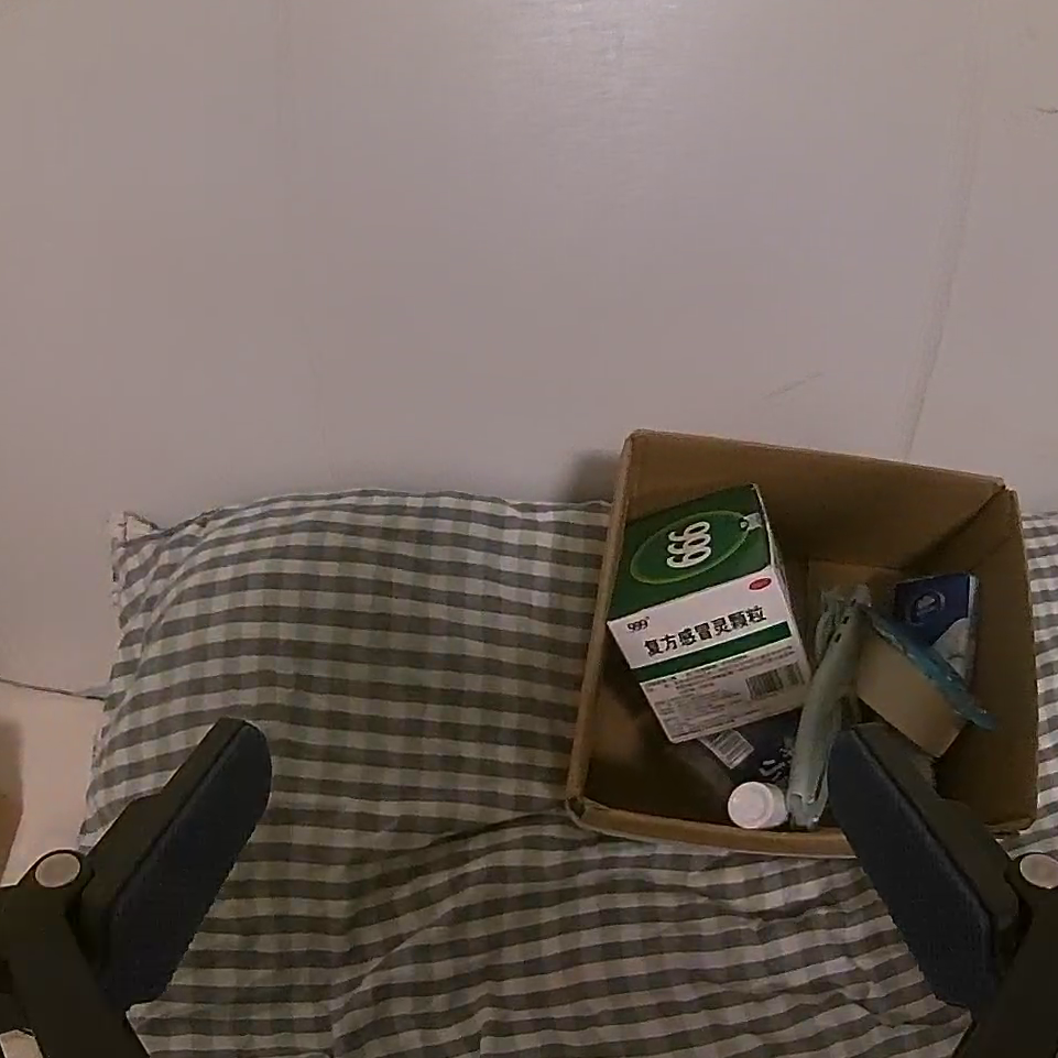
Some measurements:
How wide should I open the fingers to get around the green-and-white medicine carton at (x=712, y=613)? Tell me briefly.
Roughly 7.6 centimeters.
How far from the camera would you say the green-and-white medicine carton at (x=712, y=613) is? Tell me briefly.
It's roughly 27.3 centimeters from the lens.
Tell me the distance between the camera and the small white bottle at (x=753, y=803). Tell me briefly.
It's 24.6 centimeters away.
